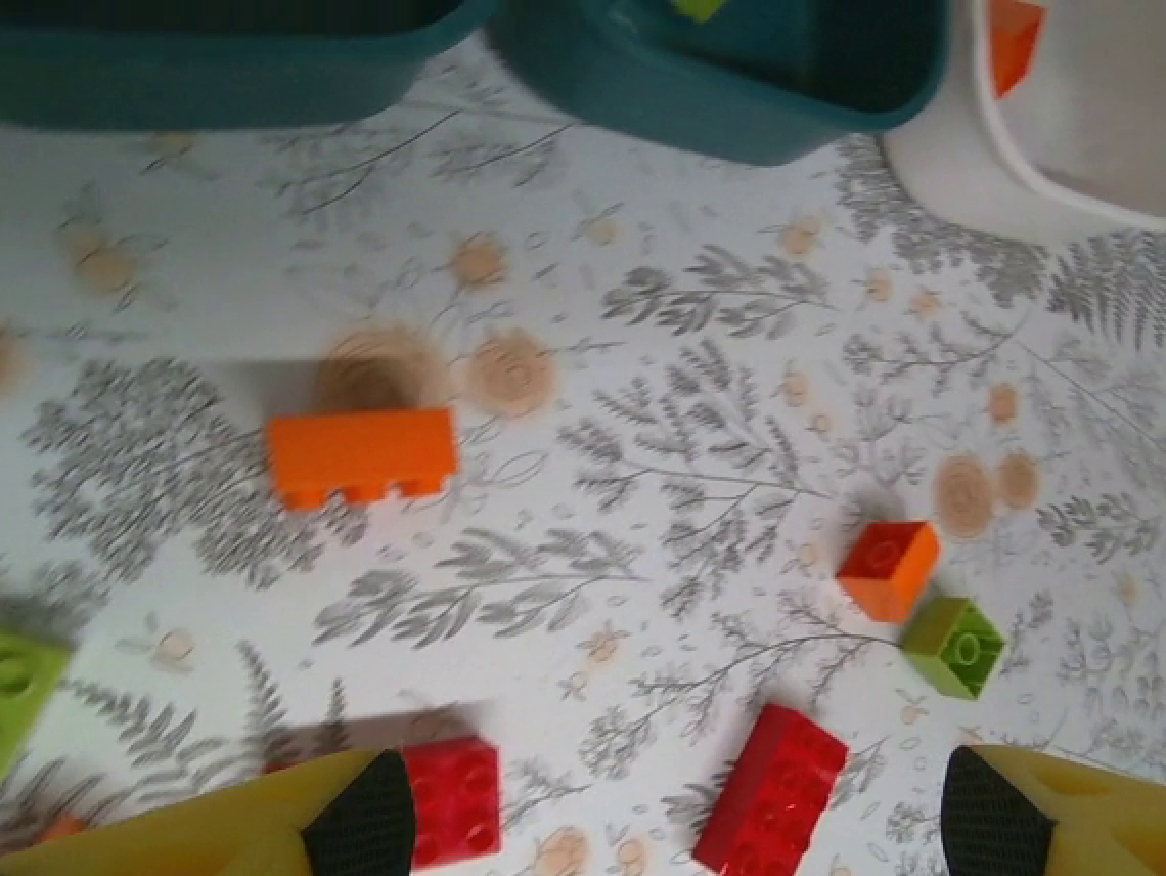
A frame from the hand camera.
(1) Suppose a half-photo thumbnail must include the long red brick @ [772, 801]. Which half, right or left, should it show?
Solution: Right.
(2) Hauling the long orange brick @ [365, 455] over to the small orange brick @ [890, 565], which side of the long orange brick @ [365, 455] is the trailing side, right or left?
Solution: Left.
(3) Would a depth camera at this viewpoint give the green brick @ [954, 645] a greater depth reading than the long orange brick @ [365, 455]?
Solution: Yes.
(4) Were the long red brick @ [772, 801] swapped with the long orange brick @ [365, 455], would the long red brick @ [772, 801] move toward the left side of the frame?
Solution: Yes.
(5) If your gaze crosses the photo side to side and lands on the green brick @ [954, 645] later than the square red brick @ [453, 801], which edge is it heading toward, left or right?
Solution: Right.
(6) Which of the small orange brick @ [890, 565] or the long red brick @ [772, 801] survives longer if the picture is cropped downward from its top?
Solution: The long red brick.
